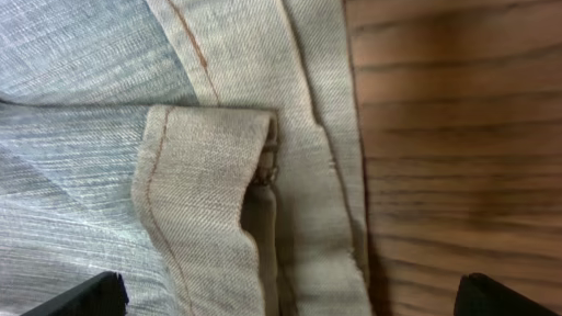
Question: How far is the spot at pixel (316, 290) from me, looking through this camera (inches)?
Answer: 5.1

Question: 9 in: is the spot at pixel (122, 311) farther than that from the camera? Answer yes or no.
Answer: no

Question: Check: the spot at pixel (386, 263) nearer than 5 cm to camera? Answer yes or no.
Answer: no

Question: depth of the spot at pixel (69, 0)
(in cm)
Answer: 11.7

